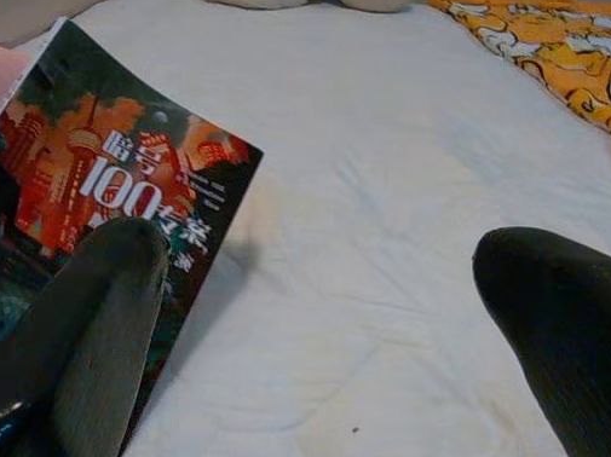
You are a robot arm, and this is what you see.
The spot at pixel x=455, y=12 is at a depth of 1083 mm.
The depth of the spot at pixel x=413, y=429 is 281 mm.
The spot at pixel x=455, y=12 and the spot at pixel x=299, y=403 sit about 1041 mm from each other.
